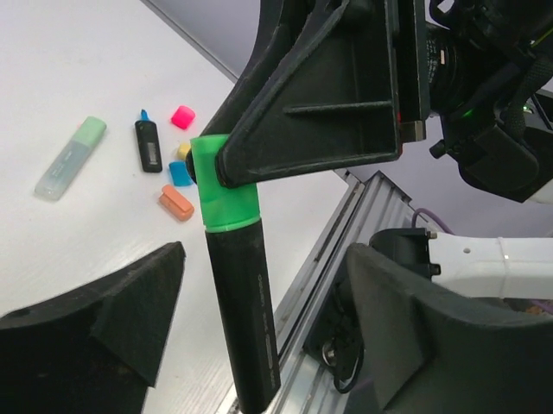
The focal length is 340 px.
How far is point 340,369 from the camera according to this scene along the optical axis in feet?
1.321

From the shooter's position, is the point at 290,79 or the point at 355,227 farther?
the point at 355,227

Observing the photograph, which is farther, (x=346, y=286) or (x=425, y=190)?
(x=425, y=190)

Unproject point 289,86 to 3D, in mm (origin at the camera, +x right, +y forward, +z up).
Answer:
(4, 125, 47)

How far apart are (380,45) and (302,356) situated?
0.353m

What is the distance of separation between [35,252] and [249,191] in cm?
29.5

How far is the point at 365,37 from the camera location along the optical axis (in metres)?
0.140

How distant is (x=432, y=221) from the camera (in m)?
0.698

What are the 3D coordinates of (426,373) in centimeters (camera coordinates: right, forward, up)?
(3.2, 7.2, -3.5)

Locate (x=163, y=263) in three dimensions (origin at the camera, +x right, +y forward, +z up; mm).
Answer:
(-42, 124, -19)

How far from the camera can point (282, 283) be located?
0.437 meters

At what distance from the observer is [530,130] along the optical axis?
205mm

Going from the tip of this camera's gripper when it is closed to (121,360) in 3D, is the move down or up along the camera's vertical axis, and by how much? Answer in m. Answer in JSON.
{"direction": "down", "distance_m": 0.024}

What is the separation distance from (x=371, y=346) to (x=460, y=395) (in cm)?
5.2

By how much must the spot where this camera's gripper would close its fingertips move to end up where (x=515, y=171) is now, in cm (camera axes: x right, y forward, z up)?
(15.7, 6.4, 4.2)

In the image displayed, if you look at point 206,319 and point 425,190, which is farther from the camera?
point 425,190

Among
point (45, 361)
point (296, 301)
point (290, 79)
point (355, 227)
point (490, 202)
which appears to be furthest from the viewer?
point (490, 202)

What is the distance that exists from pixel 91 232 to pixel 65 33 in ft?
1.039

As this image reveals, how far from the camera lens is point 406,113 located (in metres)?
0.152

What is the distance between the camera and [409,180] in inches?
26.15

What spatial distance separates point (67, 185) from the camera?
1.171ft

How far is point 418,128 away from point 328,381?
1.123ft

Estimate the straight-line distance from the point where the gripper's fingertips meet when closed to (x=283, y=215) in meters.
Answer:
0.352

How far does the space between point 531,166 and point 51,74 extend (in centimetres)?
51.6

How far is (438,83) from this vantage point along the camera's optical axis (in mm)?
191

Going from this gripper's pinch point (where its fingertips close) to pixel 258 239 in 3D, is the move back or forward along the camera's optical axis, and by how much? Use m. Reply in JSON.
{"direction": "back", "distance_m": 0.026}

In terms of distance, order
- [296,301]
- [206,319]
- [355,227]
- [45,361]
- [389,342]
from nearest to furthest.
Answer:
1. [45,361]
2. [389,342]
3. [206,319]
4. [296,301]
5. [355,227]
